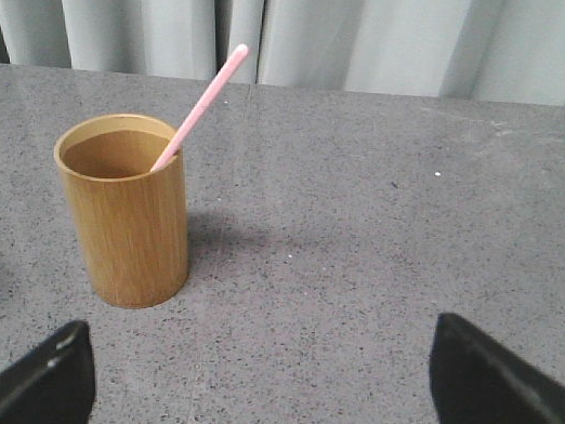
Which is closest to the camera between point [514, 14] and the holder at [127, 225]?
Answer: The holder at [127, 225]
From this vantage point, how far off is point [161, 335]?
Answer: 39.5 centimetres
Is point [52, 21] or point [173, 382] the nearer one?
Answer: Point [173, 382]
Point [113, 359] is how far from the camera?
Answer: 37.8 centimetres
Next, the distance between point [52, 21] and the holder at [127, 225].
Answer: 46.7 centimetres
